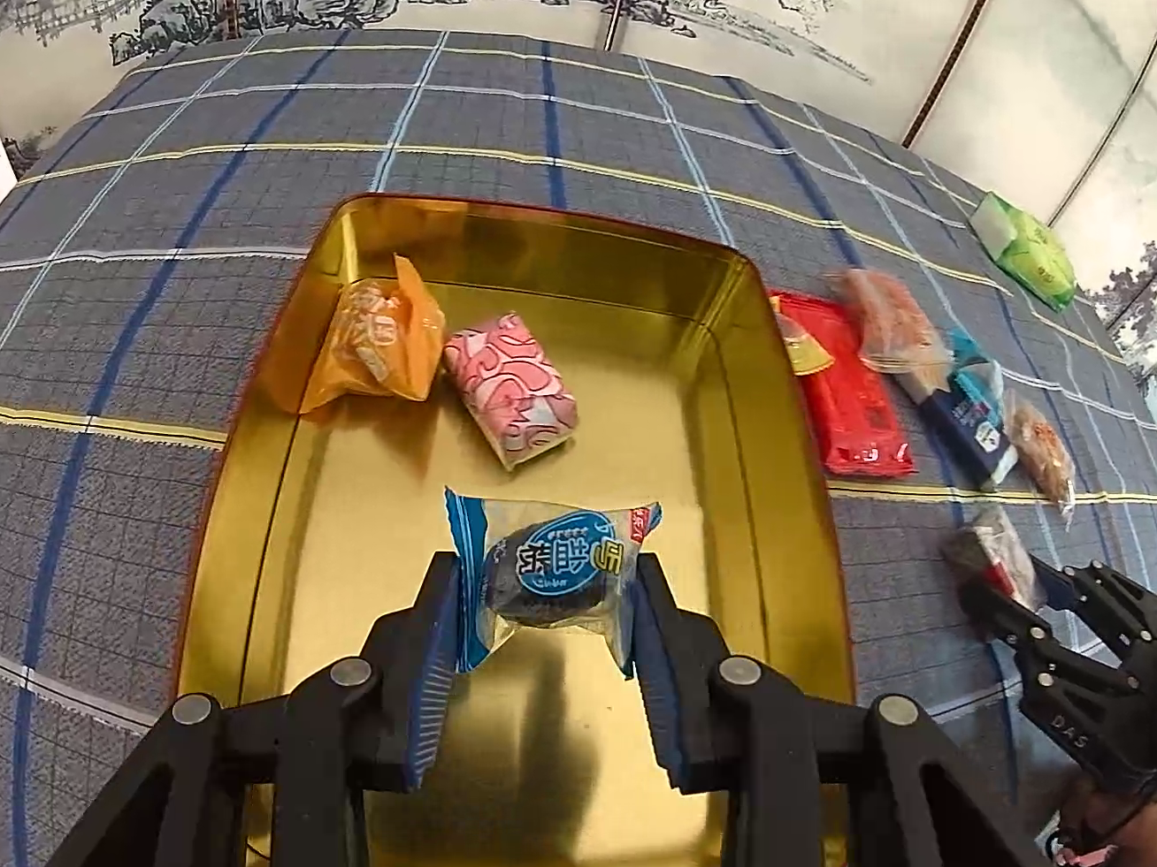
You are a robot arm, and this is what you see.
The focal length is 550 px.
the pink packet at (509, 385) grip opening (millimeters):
34
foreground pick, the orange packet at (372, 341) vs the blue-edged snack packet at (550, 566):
blue-edged snack packet
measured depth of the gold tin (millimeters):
186
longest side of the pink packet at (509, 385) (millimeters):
53
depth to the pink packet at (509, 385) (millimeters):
186
